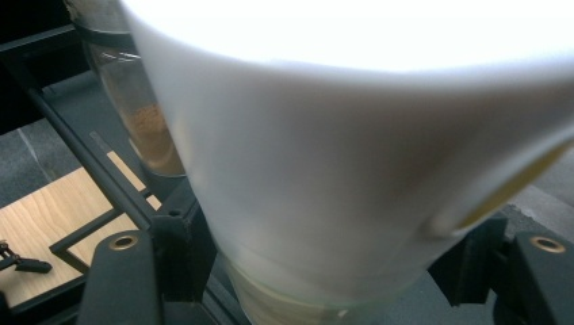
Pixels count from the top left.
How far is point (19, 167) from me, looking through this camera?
124.0 centimeters

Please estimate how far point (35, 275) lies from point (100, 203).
12.9 centimeters

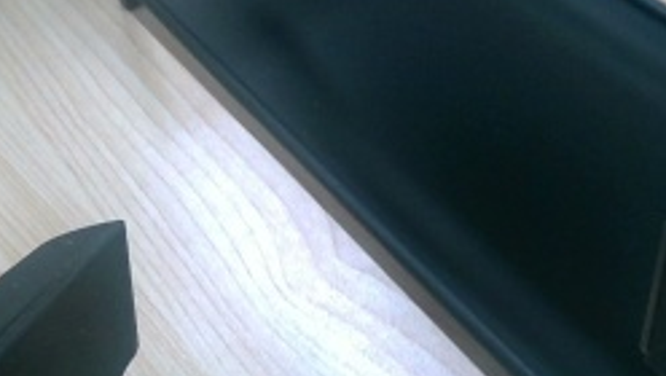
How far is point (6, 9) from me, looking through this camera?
33.4 centimeters

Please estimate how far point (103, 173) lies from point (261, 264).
9.1 centimeters

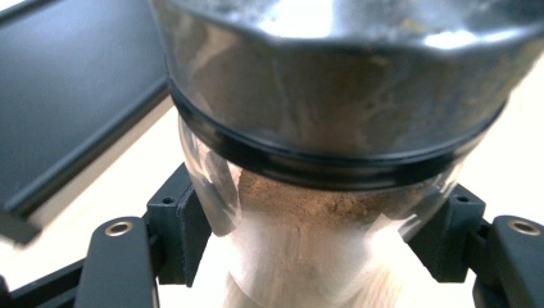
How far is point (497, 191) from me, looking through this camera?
14.2 centimeters

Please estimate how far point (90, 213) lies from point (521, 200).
22.0 centimeters

